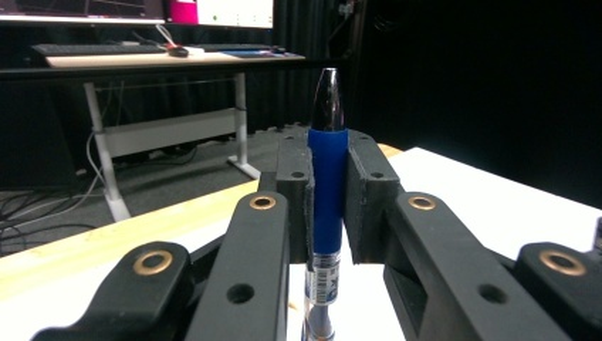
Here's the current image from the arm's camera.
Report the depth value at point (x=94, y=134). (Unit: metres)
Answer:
1.428m
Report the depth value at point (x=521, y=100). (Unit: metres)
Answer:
0.843m
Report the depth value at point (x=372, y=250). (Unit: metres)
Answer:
0.090m
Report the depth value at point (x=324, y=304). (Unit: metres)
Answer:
0.125m
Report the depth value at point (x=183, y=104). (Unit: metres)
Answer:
1.951m
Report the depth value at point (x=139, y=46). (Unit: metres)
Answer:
1.350m
